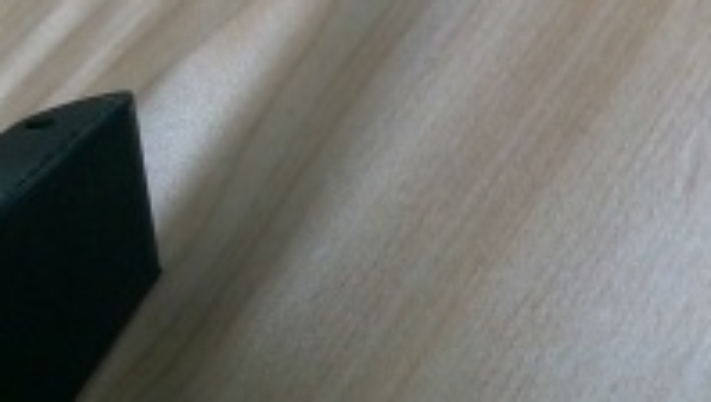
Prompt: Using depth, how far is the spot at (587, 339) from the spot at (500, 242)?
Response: 0.6 inches

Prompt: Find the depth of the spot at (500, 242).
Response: 3.9 inches

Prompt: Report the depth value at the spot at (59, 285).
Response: 3.0 inches

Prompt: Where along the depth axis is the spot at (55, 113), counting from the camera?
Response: 3.3 inches

